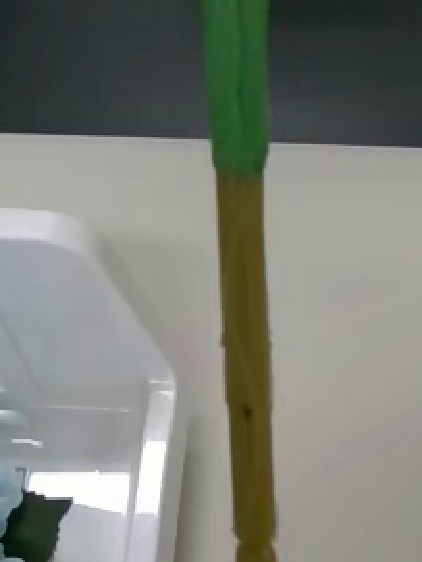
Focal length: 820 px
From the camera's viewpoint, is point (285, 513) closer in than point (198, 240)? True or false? true
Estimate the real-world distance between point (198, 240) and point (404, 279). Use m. approximately 0.115 m
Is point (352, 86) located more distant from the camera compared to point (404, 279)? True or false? true
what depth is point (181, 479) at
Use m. approximately 0.351 m
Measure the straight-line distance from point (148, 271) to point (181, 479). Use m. approximately 0.136 m
